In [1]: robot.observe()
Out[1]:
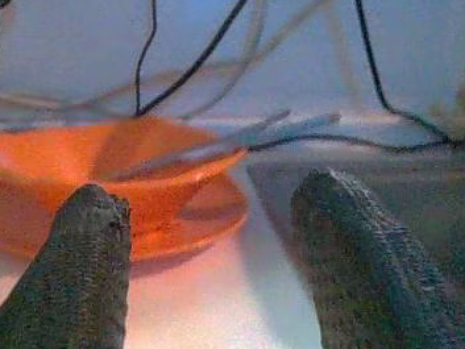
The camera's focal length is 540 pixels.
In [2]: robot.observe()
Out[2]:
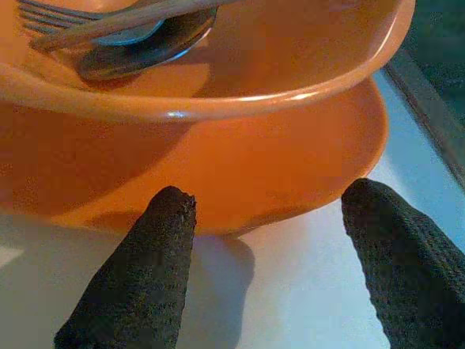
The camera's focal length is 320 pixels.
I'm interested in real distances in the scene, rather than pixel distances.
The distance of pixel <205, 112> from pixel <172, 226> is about 0.030 m.
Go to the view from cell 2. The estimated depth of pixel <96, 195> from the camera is 0.112 m.
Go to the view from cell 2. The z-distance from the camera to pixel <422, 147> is 0.191 m.
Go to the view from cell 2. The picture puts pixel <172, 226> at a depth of 0.078 m.
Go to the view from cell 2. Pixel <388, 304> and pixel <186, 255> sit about 0.051 m from each other.
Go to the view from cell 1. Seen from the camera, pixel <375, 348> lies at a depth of 0.070 m.
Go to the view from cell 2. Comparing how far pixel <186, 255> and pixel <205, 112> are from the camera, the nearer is pixel <205, 112>.
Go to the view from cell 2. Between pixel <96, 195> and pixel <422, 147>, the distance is 0.183 m.
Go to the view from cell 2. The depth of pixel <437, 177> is 0.178 m.
